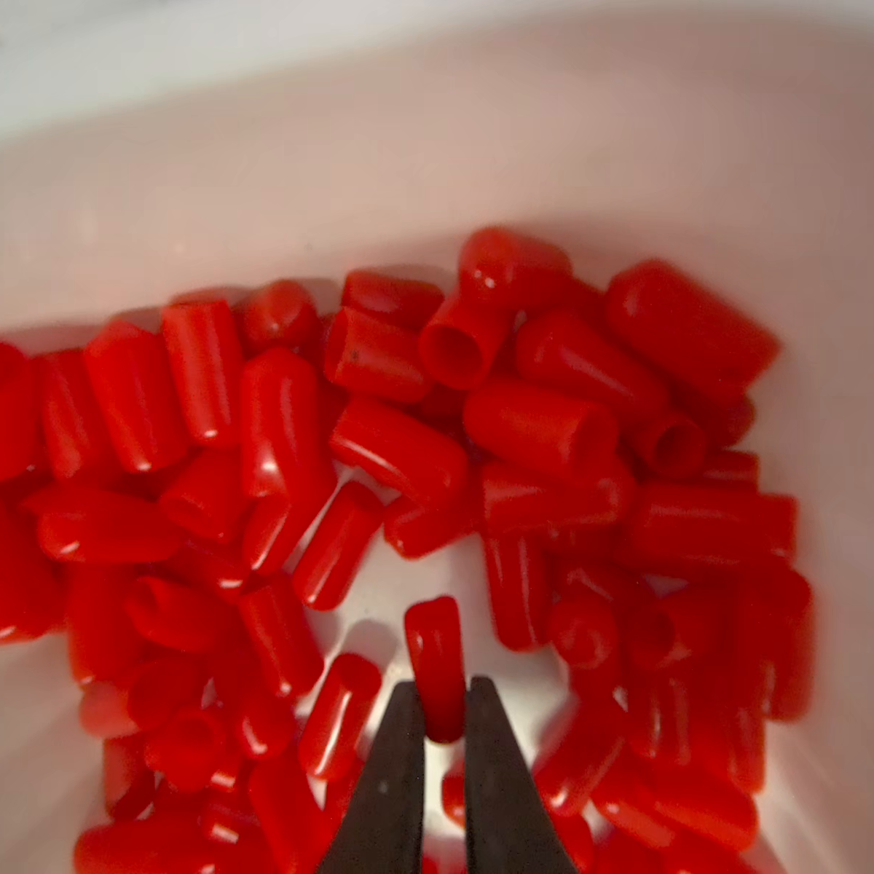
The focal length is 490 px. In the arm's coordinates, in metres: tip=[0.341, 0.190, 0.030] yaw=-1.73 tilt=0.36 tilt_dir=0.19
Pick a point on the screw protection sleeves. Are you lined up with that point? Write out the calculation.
Screw protection sleeves: at (543, 431)
Going straight down, the gripper lands at: (440, 708)
Offset right in the image ≈ 0.017 m
Offset up in the image ≈ 0.053 m
Image right, in the arm's axes = (cos(yaw), sin(yaw)) = (cos(-1.73), sin(-1.73)) = (-0.159, -0.987)
Image up, in the arm's axes = (-sin(yaw), cos(yaw)) = (0.987, -0.159)
Move = offset right × image right + offset up × image up = 0.017 × (-0.159, -0.987) + 0.053 × (0.987, -0.159) = (0.050, -0.025) m
Target = tip + move = (0.341, 0.190) + (0.050, -0.025) = (0.391, 0.165) m
Distance to move = √(0.050² + (-0.025)²) = 0.056 m
Lined up (within 0.02 m)? 0.056 ≥ 0.02, so no
